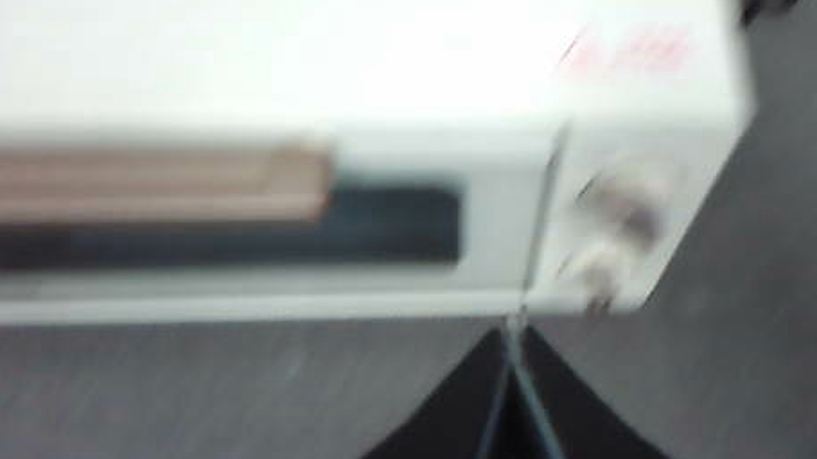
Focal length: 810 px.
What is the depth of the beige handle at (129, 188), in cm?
27.4
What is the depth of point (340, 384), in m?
0.427
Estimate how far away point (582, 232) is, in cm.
35.0
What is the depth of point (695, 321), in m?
0.457
